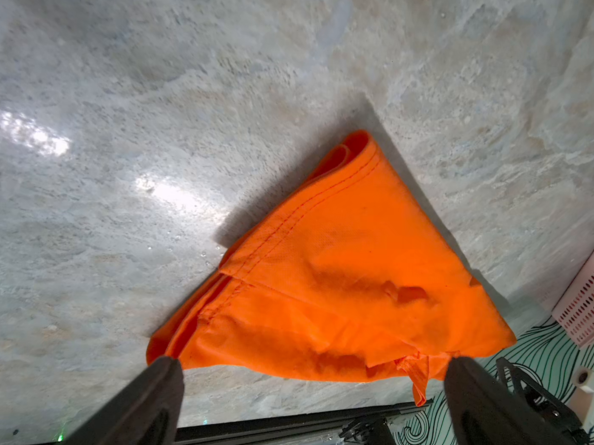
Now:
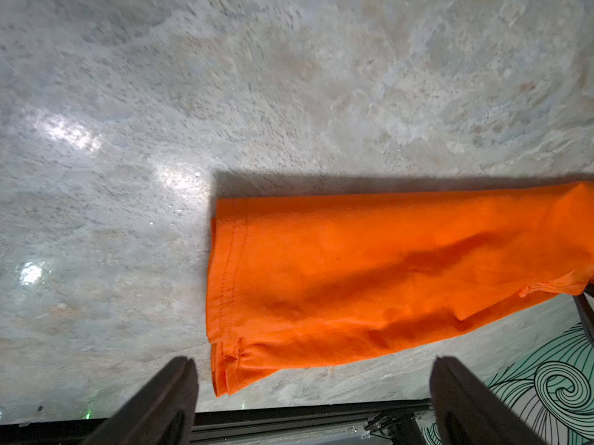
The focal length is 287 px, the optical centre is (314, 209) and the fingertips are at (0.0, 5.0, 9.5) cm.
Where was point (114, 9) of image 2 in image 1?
[135, 68]
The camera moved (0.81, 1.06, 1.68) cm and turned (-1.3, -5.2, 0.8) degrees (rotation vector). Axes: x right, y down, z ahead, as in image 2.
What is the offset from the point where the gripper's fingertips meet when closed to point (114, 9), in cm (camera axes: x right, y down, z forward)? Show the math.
Match in image 1: (135, 68)
Lens distortion: small
With the camera's turn undone = (135, 68) rotated by (1.3, 5.2, -0.8) degrees = (166, 69)
Disparity in y = 69 − 9 = 60 px
Pixels from centre = 69 − 209 = -140 px
Depth = (focal length × move down − pixels from centre × move ahead) / disparity = (287 × 1.06 − (-140) × 1.68) / 60 = (304.22 − (-235.2)) / 60 = 539.42 / 60 = 9.0 cm
Right of the camera ≈ -6.3 cm
Down from the camera ≈ -5.9 cm
From the fingertips = (right, down, depth) − fingertips = (-6.3, -5.9, 9.0) − (0.0, 5.0, 9.5) = (-6.3, -10.9, -0.5) cm
Between the fingers? no
